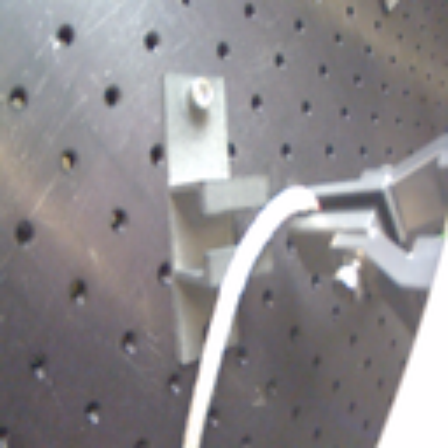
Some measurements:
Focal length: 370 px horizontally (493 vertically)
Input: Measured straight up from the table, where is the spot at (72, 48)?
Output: 0.0 inches.
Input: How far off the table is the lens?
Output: 4.9 inches.
